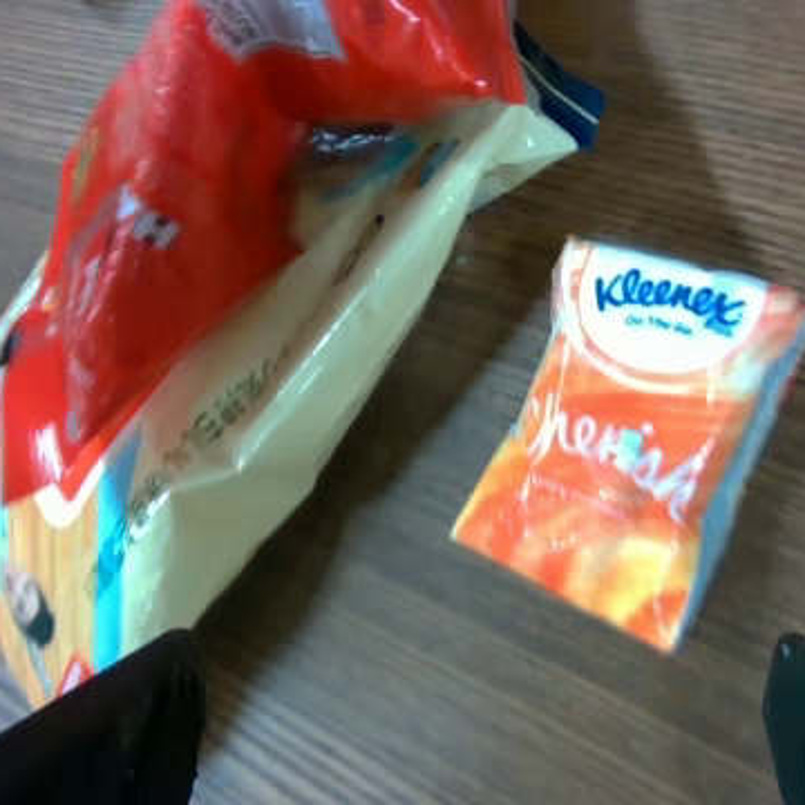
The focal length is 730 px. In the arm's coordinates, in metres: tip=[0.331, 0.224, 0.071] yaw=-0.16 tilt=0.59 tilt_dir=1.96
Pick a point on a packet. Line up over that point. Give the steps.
Packet: at (604, 502)
Spot straight below the gripper: (574, 591)
Error right in the image ≈ 0.007 m
Error up in the image ≈ 0.018 m
Image right, in the arm's axes = (cos(yaw), sin(yaw)) = (cos(-0.16), sin(-0.16)) = (0.987, -0.159)
Image up, in the arm's axes = (-sin(yaw), cos(yaw)) = (0.159, 0.987)
Move = error right × image right + error up × image up = 0.007 × (0.987, -0.159) + 0.018 × (0.159, 0.987) = (0.010, 0.017) m
Target = tip + move = (0.331, 0.224) + (0.010, 0.017) = (0.341, 0.241) m
Distance to move = √(0.010² + 0.017²) = 0.01972 m
Lined up before moving (within 0.02 m)? 0.01972 < 0.02, so yes
